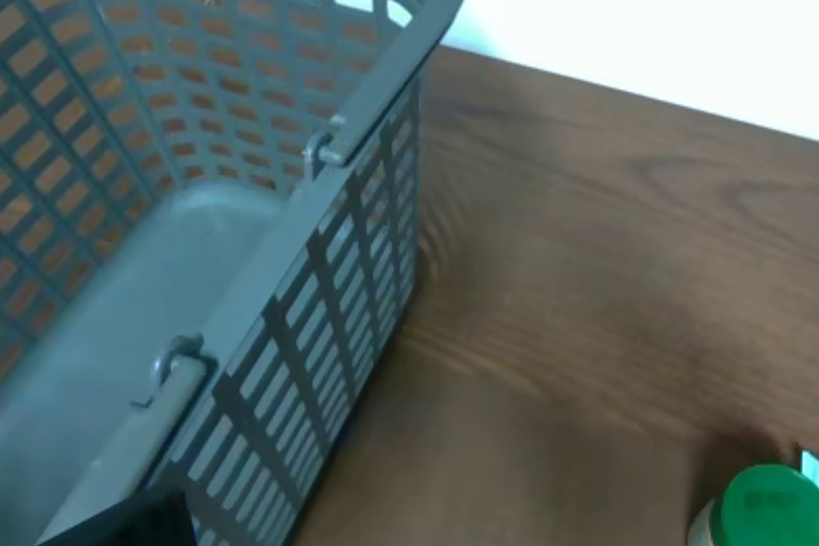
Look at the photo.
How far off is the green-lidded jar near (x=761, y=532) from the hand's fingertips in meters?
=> 0.329 metres
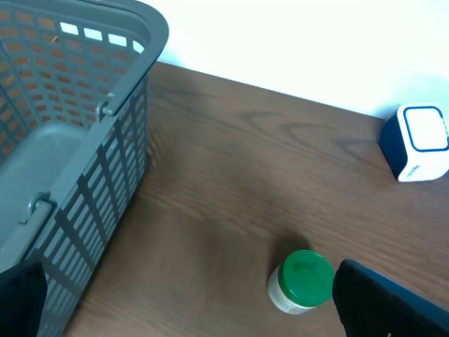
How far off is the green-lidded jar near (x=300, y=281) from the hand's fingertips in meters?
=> 0.327 metres
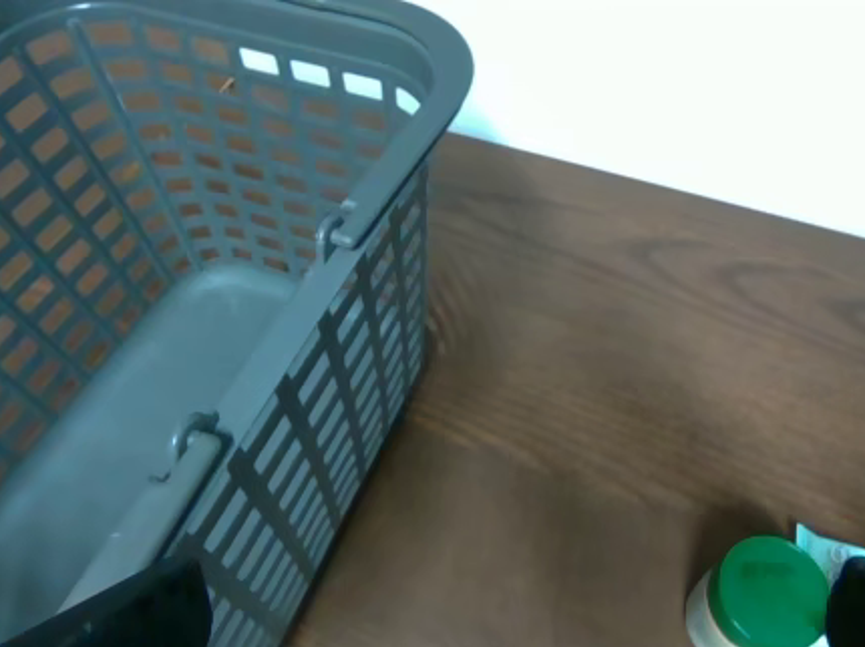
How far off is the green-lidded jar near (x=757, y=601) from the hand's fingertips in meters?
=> 0.329 metres
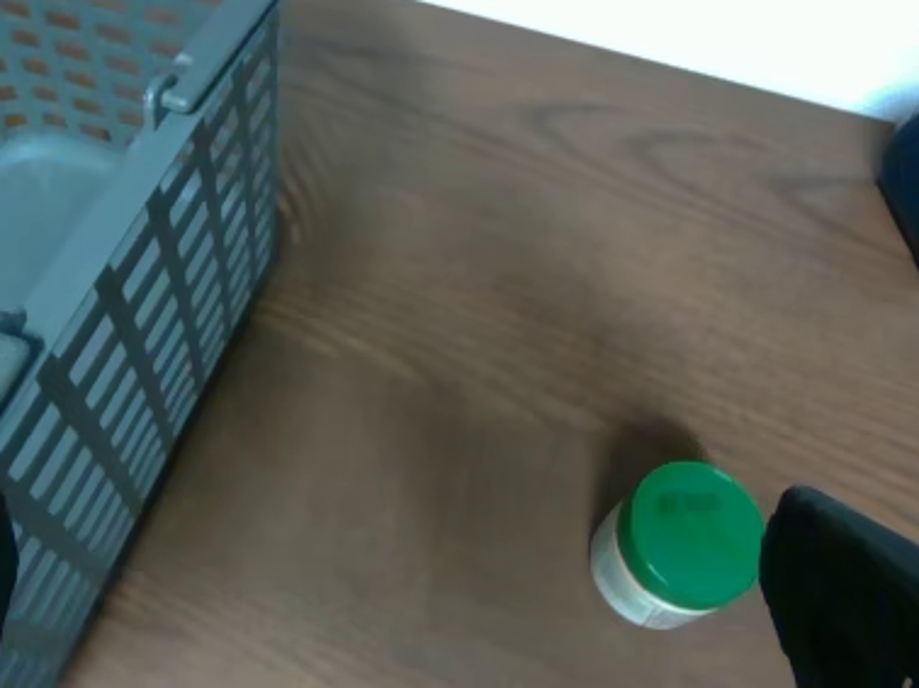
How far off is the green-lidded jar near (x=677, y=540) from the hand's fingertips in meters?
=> 0.329 metres
